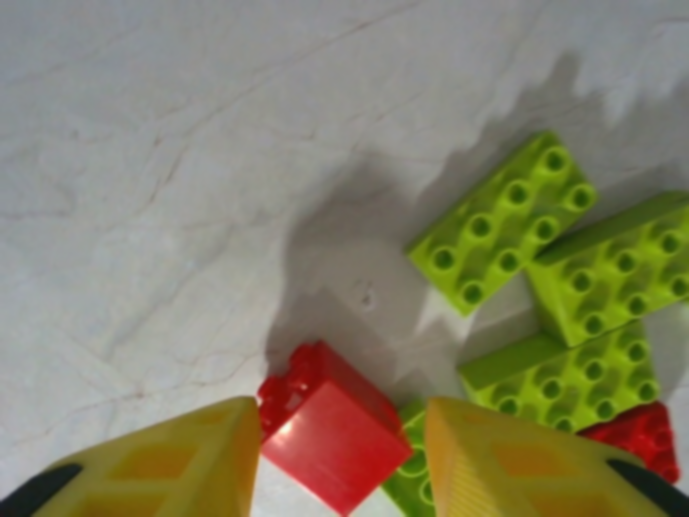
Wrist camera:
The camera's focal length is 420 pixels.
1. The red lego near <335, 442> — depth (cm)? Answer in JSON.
{"estimate_cm": 12.8}
